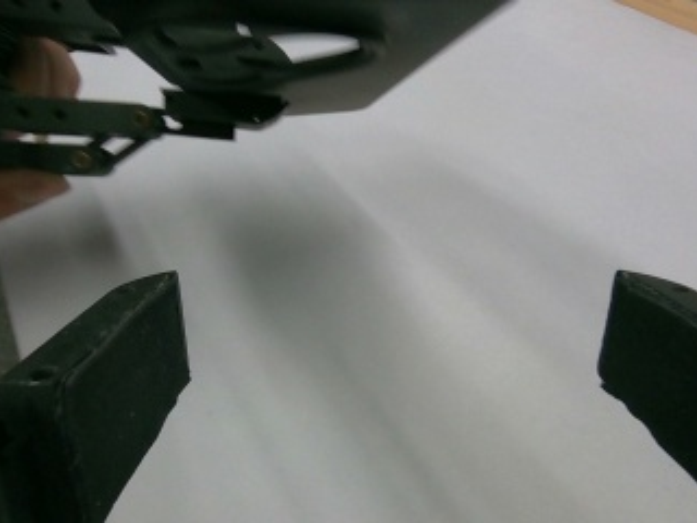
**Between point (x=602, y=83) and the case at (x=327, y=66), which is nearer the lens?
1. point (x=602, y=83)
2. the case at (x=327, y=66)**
2.

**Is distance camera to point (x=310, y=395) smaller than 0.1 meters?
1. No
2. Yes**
1.

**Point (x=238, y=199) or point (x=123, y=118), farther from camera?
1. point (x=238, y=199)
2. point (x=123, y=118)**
1.

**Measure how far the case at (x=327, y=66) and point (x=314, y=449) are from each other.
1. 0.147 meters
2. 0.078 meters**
1.

